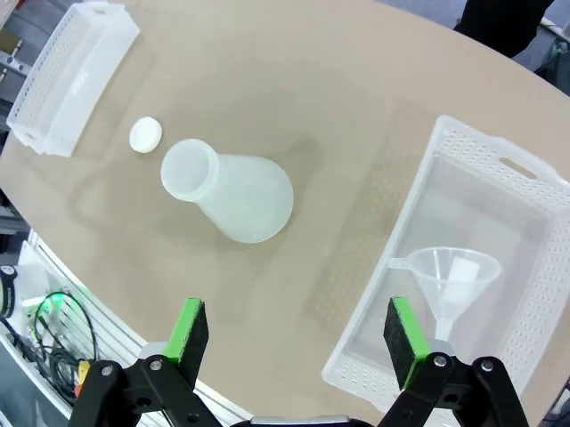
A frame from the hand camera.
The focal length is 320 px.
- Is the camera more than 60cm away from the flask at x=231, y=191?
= No
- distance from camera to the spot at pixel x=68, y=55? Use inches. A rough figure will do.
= 21
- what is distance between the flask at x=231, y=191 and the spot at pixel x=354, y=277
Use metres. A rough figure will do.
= 0.18
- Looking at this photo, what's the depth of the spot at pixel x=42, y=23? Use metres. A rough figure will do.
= 1.94
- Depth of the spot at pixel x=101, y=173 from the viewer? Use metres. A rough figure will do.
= 0.47
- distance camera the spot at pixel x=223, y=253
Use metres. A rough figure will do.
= 0.40
